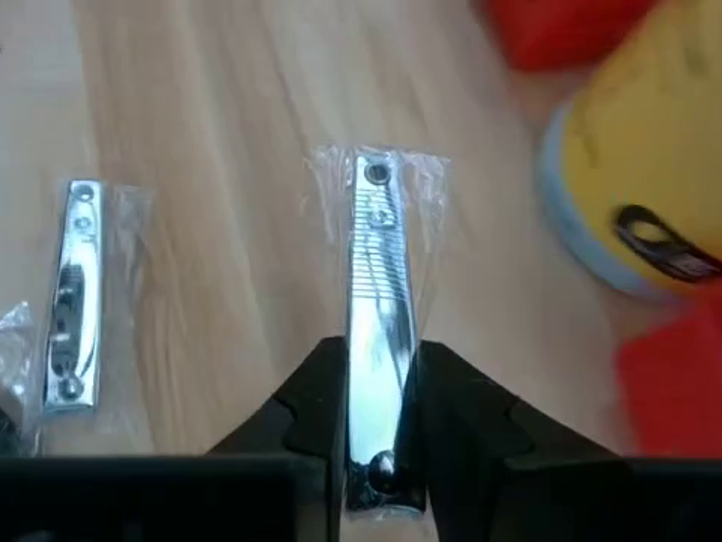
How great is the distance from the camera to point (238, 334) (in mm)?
167

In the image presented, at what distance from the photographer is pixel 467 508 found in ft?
0.233

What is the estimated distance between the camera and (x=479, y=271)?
0.634 feet

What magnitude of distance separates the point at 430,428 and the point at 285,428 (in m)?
0.032

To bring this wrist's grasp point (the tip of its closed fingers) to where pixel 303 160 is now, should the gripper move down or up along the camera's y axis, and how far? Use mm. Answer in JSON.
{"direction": "up", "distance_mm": 63}

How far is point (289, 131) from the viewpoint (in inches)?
7.72

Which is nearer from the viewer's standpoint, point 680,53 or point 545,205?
point 680,53

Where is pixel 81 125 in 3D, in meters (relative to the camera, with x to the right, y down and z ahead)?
(-0.106, -0.055, 0.179)

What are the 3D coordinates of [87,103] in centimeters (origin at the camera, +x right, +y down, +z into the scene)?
(-10.6, -6.5, 18.3)

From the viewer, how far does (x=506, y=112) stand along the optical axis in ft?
0.724

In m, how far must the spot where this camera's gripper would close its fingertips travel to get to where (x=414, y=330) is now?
0.012

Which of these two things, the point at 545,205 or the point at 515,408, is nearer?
the point at 515,408

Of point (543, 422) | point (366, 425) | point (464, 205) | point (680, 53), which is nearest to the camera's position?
point (543, 422)

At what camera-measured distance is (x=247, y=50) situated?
0.205 meters

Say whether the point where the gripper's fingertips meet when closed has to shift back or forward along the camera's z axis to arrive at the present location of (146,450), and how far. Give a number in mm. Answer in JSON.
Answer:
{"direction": "forward", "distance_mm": 41}

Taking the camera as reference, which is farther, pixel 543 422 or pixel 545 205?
pixel 545 205

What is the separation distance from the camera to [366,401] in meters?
0.093

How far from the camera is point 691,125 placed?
14.0cm

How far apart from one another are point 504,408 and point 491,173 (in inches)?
6.00

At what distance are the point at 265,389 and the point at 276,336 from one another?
18 millimetres

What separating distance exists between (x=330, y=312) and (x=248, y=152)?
0.071 metres

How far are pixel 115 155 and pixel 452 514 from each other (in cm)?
16.9

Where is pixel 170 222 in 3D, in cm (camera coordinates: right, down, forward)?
(-7.0, -1.8, 17.5)

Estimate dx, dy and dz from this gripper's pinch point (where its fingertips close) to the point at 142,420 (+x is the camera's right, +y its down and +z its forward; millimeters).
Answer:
(-75, 29, 43)

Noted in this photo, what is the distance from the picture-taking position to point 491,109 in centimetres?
22.0

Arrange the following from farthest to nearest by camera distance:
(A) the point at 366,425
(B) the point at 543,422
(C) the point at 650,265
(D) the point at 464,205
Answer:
(D) the point at 464,205 → (C) the point at 650,265 → (A) the point at 366,425 → (B) the point at 543,422

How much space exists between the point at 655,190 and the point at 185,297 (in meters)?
0.158
